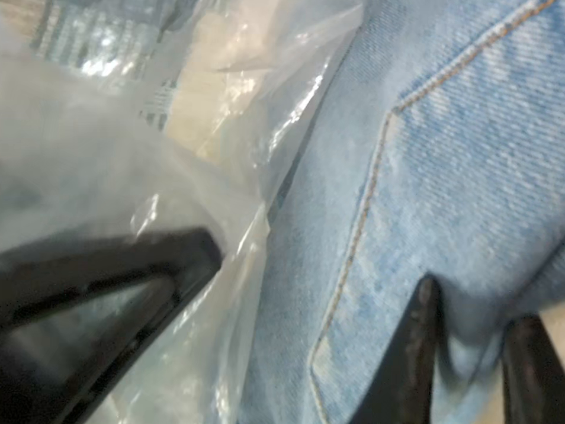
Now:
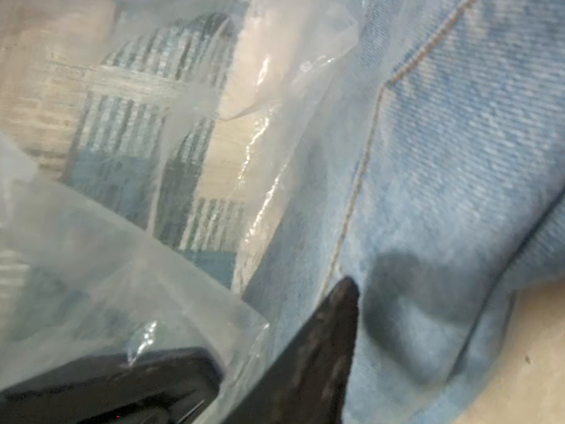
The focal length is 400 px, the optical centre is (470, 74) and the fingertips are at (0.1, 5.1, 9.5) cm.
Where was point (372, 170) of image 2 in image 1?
[381, 194]
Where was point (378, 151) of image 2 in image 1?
[387, 177]
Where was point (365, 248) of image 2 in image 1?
[380, 270]
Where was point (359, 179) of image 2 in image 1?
[366, 202]
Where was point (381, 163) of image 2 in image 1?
[391, 189]
